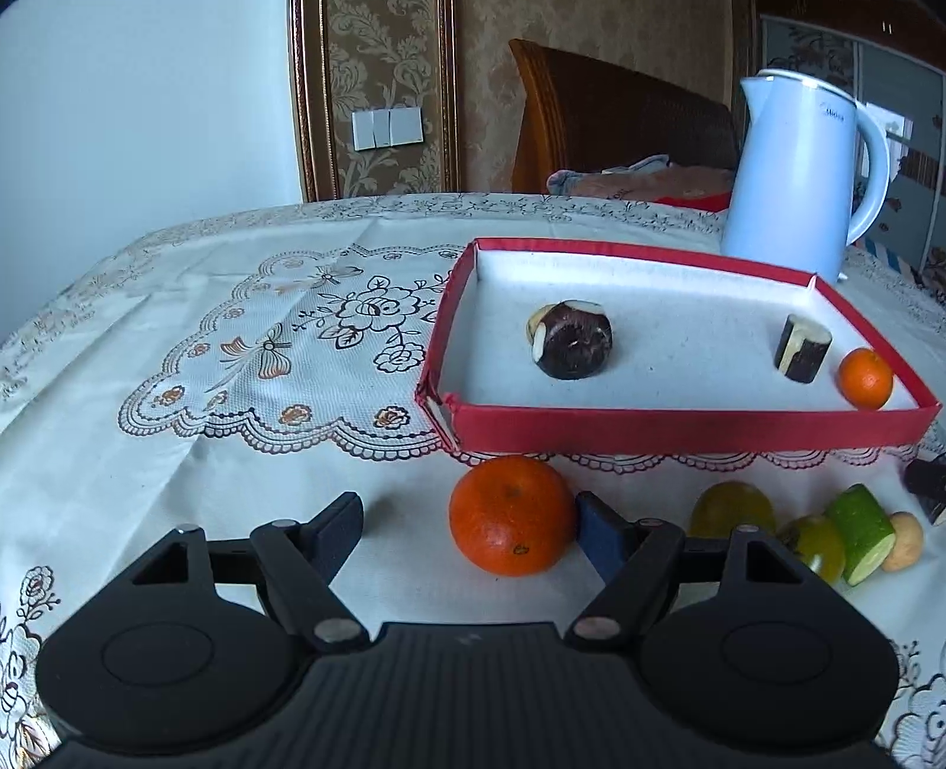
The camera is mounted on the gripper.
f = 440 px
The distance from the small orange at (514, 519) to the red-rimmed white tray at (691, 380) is 6 inches.
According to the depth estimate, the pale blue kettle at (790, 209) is 13 inches from the camera.
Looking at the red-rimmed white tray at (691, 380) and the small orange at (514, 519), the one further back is the red-rimmed white tray.
